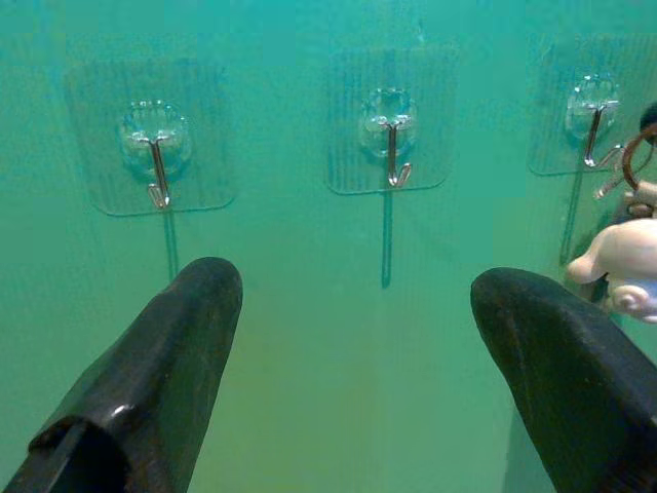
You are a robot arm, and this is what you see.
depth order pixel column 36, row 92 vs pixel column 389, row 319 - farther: Pixel column 389, row 319.
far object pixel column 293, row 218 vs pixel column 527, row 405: Pixel column 293, row 218.
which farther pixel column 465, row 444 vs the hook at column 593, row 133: Pixel column 465, row 444.
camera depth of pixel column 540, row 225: 19.4 cm.
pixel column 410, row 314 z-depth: 20.3 cm.
